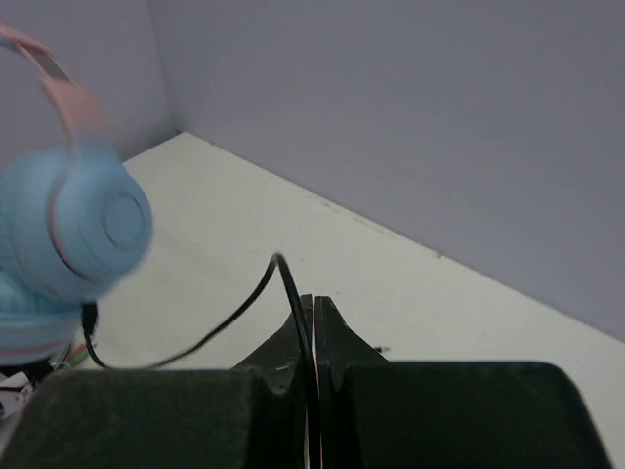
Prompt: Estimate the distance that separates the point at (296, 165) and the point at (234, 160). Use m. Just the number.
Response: 0.158

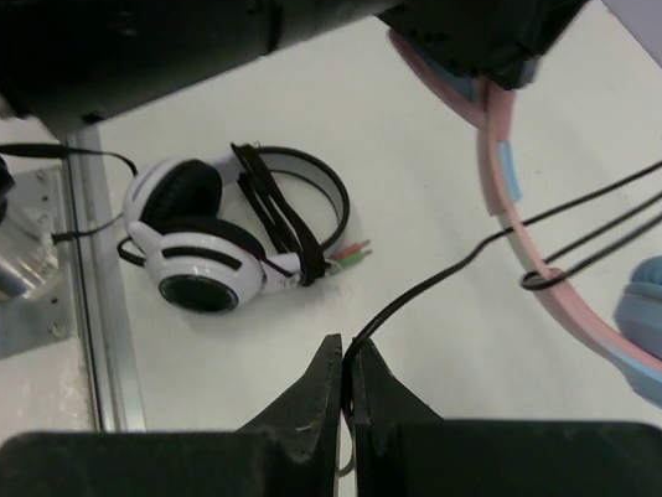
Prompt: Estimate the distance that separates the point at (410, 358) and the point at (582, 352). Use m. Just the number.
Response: 0.159

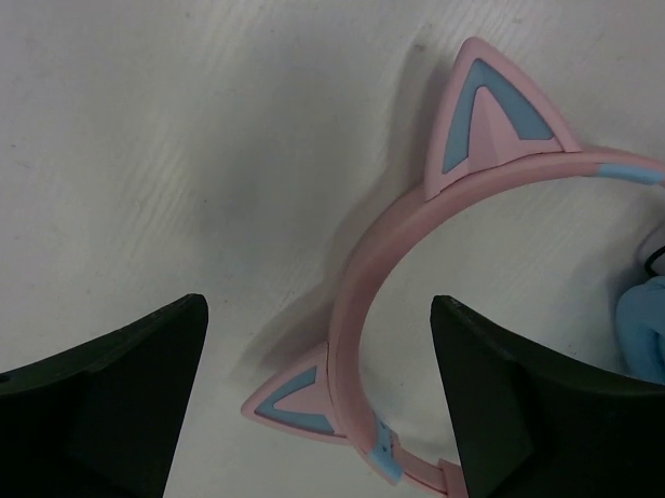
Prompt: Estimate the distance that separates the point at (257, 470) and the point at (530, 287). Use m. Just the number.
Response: 0.177

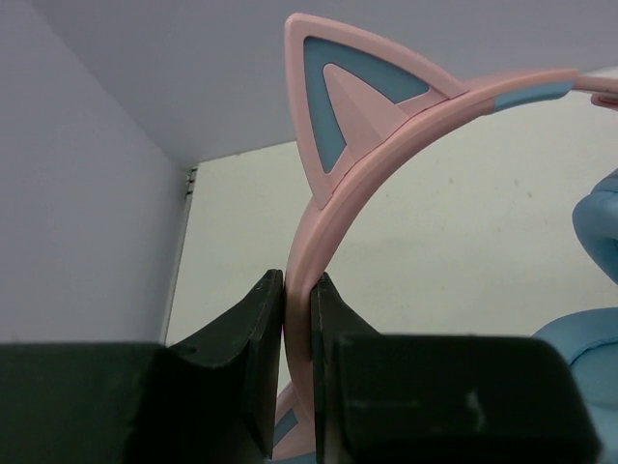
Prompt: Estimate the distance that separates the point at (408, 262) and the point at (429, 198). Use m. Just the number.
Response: 0.110

